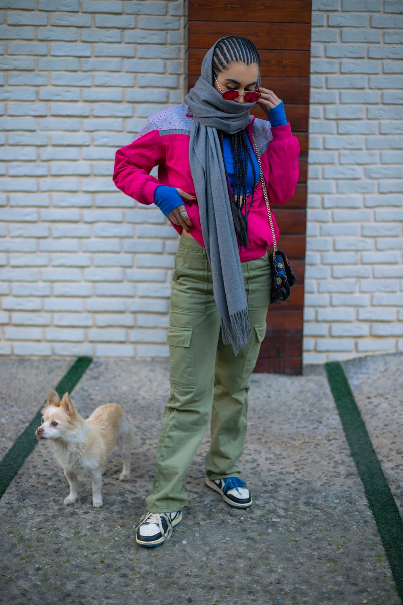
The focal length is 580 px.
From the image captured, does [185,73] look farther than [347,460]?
Yes

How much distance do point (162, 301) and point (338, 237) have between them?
147cm

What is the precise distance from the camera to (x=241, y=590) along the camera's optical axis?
2.28m

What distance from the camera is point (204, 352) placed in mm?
2545

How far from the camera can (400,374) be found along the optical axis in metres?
4.27

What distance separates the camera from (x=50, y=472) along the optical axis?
10.3ft

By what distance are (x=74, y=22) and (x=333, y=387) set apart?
3283mm

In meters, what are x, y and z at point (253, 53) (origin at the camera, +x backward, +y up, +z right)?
(-2.35, 1.01, 0.21)

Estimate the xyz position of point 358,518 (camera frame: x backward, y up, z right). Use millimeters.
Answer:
(-2744, -1021, 746)

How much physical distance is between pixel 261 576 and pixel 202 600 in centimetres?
28

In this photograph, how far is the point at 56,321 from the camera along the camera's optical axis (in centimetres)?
459

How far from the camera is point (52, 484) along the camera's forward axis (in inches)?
119

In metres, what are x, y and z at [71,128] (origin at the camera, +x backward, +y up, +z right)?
(-4.37, 1.32, -0.98)

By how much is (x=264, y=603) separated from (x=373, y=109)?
357 cm

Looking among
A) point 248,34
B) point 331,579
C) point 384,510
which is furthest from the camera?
point 248,34

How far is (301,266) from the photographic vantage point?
14.2 feet

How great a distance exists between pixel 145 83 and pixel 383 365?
280cm

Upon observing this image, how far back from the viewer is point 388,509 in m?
2.78

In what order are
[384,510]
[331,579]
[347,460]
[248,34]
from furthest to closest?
1. [248,34]
2. [347,460]
3. [384,510]
4. [331,579]

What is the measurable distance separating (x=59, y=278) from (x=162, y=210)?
2351 millimetres

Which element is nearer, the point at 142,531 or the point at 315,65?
the point at 142,531

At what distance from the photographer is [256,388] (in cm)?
429

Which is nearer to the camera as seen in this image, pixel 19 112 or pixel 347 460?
pixel 347 460
